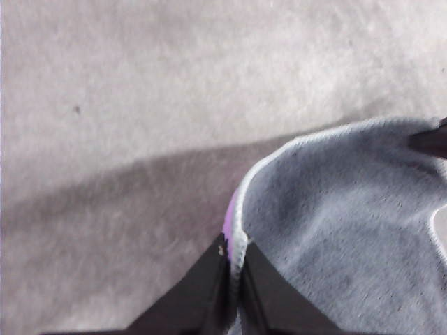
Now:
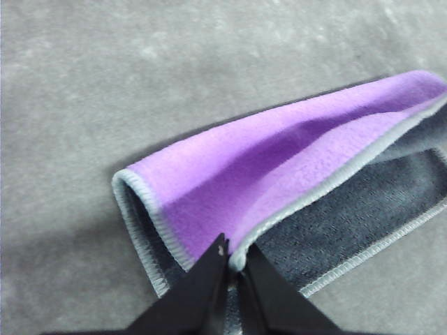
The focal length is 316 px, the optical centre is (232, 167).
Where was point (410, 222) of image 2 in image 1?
out of view
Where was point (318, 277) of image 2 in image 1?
out of view
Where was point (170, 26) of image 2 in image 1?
hidden
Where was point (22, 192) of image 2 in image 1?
out of view
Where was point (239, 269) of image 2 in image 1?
on the gripper
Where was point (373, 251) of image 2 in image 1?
out of view
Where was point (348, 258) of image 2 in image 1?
out of view
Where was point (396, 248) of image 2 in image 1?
out of view
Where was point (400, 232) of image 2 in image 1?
out of view
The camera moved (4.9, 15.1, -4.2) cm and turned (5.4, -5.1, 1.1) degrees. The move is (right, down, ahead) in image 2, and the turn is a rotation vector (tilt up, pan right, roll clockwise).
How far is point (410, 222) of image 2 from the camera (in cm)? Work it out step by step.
Match in image 1: out of view, so can't triangulate
Depth by eye ≈ 23.1 cm
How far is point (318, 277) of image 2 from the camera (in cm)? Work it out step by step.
Match in image 1: out of view, so can't triangulate
Depth by eye ≈ 18.8 cm
